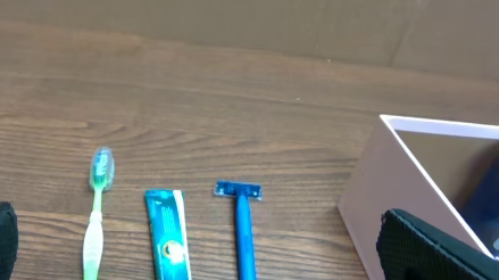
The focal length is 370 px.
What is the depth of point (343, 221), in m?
0.32
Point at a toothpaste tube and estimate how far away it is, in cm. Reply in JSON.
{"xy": [166, 204], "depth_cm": 30.1}
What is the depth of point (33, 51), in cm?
51.1
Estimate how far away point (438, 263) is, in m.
0.07
